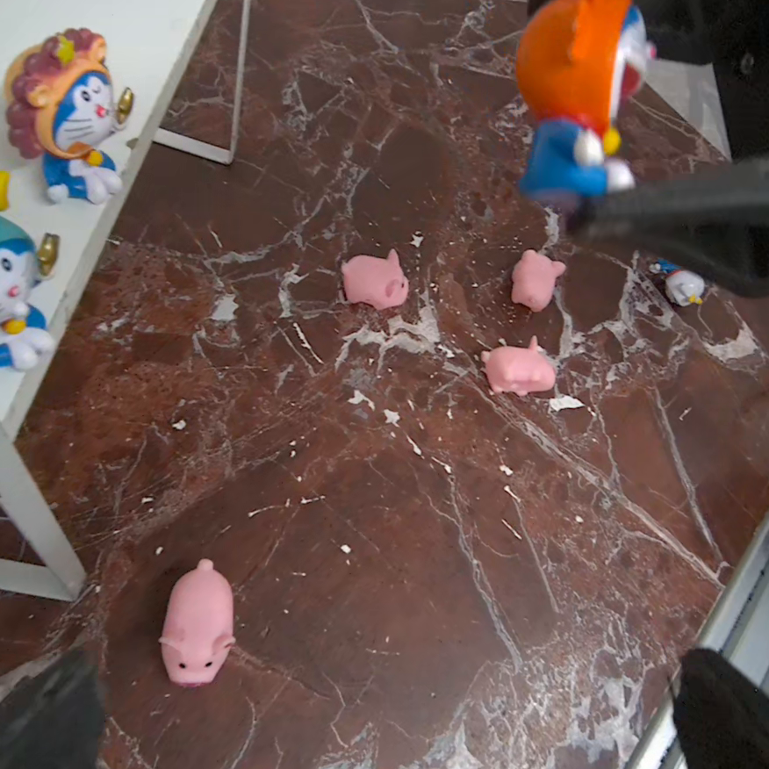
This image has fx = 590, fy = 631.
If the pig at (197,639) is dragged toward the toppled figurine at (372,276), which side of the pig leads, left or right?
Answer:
Right.
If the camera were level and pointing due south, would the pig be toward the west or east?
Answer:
East.
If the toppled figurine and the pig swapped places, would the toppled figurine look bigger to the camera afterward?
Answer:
Yes.
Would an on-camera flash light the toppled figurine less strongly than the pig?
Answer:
Yes.
